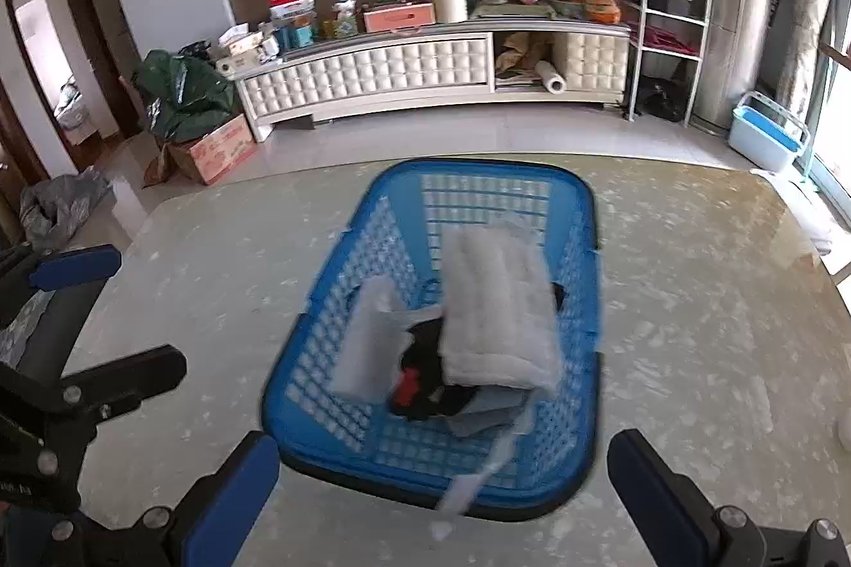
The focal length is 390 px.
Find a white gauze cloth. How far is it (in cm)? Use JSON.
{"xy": [500, 338], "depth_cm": 22.0}
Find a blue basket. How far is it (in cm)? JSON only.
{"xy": [336, 439], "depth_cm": 25.3}
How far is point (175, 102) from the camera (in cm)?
121.3
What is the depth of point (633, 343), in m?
0.332
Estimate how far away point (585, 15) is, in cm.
112.4
